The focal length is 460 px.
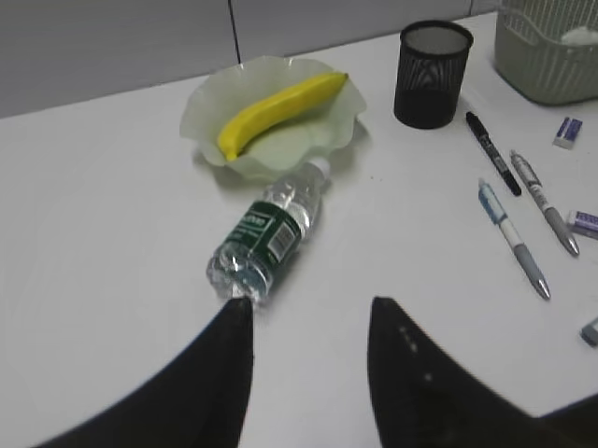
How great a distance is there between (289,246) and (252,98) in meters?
0.27

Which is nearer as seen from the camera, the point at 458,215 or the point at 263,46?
the point at 458,215

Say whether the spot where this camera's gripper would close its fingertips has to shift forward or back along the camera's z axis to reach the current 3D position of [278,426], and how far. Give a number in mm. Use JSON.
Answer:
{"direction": "forward", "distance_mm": 226}

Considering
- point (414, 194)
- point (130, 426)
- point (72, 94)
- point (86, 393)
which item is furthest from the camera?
point (72, 94)

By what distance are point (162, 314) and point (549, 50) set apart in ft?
1.64

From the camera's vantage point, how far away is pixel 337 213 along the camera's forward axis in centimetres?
48.4

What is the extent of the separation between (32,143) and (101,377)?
365 mm

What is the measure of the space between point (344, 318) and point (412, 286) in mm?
71

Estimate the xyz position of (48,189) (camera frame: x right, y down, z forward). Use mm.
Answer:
(-293, -19, 541)

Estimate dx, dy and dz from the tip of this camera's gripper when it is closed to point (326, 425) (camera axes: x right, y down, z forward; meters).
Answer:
(0.017, 0.127, 0.224)

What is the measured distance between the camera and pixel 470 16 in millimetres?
764

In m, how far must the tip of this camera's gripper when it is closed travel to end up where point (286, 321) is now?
0.29

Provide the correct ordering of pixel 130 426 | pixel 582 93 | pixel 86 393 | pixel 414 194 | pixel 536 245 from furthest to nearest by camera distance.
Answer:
pixel 582 93
pixel 414 194
pixel 536 245
pixel 86 393
pixel 130 426

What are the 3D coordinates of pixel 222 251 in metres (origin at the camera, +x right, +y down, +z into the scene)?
(-0.065, 0.039, 0.390)

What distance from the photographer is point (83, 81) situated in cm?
63.9

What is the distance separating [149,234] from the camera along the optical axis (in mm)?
483

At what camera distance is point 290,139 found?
571 mm

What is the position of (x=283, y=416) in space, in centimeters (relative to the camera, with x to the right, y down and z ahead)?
(-1.2, 15.9, 35.0)

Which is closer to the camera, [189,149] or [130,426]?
[130,426]

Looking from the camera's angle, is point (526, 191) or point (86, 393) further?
point (526, 191)

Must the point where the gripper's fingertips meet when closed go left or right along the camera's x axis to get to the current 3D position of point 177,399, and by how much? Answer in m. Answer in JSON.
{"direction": "left", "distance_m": 0.022}

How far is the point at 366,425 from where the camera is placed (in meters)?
0.34

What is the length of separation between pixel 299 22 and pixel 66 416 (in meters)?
0.57

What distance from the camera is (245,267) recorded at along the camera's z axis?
0.38m

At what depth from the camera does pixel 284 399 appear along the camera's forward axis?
0.36m

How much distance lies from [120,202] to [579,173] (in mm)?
505

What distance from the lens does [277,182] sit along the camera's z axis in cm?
45.5
